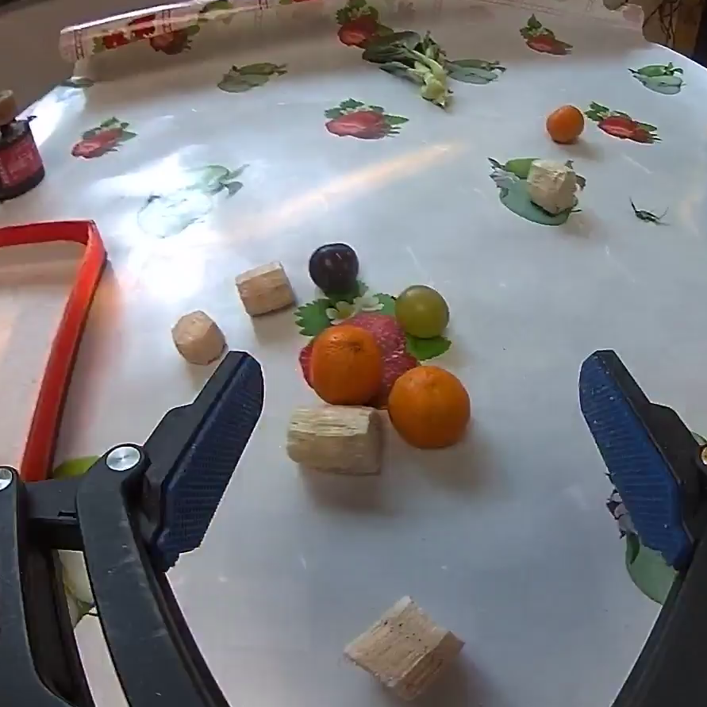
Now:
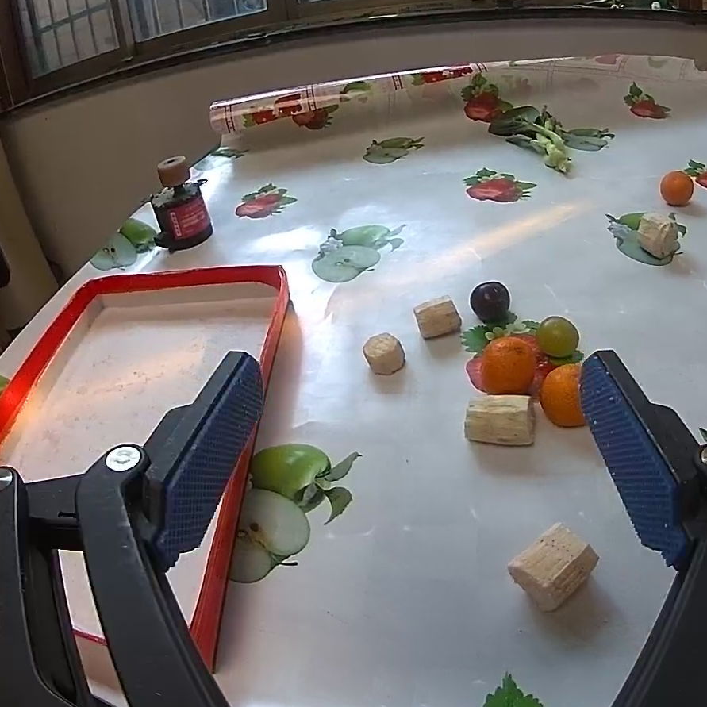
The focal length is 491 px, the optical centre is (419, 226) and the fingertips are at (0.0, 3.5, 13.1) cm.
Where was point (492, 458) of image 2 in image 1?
[328, 488]
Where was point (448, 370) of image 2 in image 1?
[277, 360]
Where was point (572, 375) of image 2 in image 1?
[430, 383]
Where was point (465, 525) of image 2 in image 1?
[294, 578]
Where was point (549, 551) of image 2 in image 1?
[395, 639]
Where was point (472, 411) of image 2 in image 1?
[295, 430]
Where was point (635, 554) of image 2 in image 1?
[517, 626]
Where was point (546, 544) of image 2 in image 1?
[391, 629]
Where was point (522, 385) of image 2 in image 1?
[365, 391]
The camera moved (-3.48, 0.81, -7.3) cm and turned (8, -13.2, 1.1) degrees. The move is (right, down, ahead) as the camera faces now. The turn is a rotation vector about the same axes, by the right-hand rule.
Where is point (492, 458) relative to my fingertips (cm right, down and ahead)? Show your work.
In image 1: (328, 488)
Lens distortion: large, but it has little effect on this depth
With the camera's turn undone = (328, 488) rotated by (-8, 13.2, -1.1) degrees = (445, 580)
Parallax in y = 580 - 458 = 122 px
Pixels from centre = 580 - 226 = 354 px
Depth = (focal length × move down - pixels from centre × move ahead) / parallax = (491 × 0.81 - 354 × (-7.3)) / 122 = (397.71 - (-2584.2)) / 122 = 2981.91 / 122 = 24.4 cm
Right of the camera ≈ 4.0 cm
Down from the camera ≈ 12.6 cm
From the fingertips = (right, down, depth) - fingertips = (4.0, 12.6, 24.4) - (0.0, 3.5, 13.1) = (4.0, 9.1, 11.3) cm
Is that point where the fingertips would close? no
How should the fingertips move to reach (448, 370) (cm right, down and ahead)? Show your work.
In image 1: (277, 360)
Lens distortion: small
With the camera's turn undone = (277, 360) rotated by (-8, 13.2, -1.1) degrees = (393, 432)
Parallax in y = 432 - 370 = 62 px
Pixels from centre = 432 - 226 = 206 px
Depth = (focal length × move down - pixels from centre × move ahead) / parallax = (491 × 0.81 - 206 × (-7.3)) / 62 = (397.71 - (-1503.8)) / 62 = 1901.51 / 62 = 30.7 cm
Right of the camera ≈ 1.9 cm
Down from the camera ≈ 9.3 cm
From the fingertips = (right, down, depth) - fingertips = (1.9, 9.3, 30.7) - (0.0, 3.5, 13.1) = (1.9, 5.8, 17.6) cm
Is that point where the fingertips would close? no
